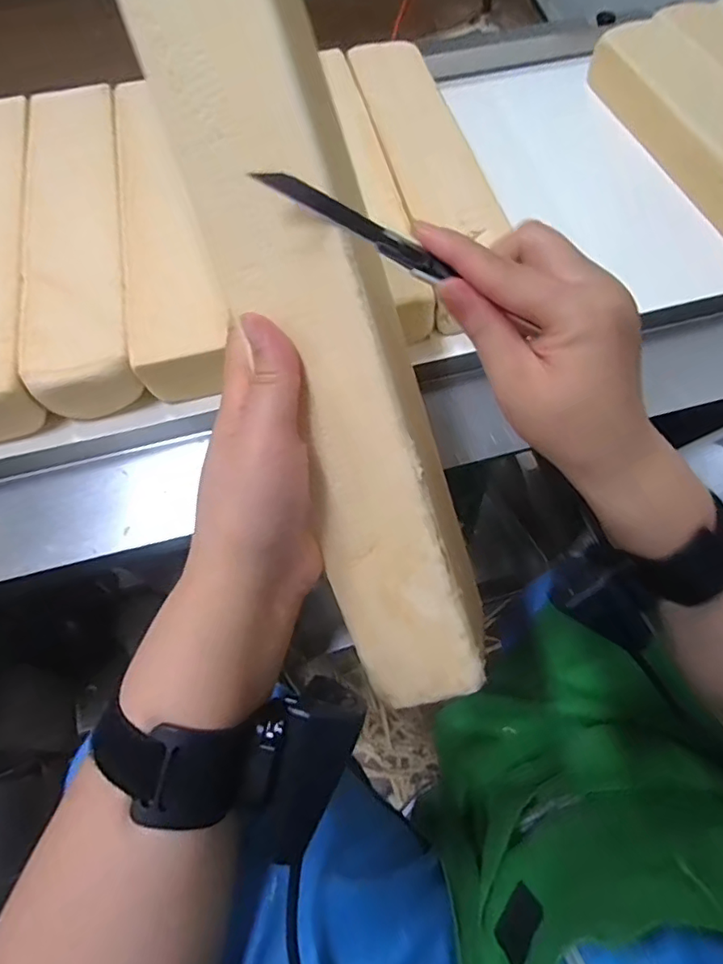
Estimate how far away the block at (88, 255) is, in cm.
48.9
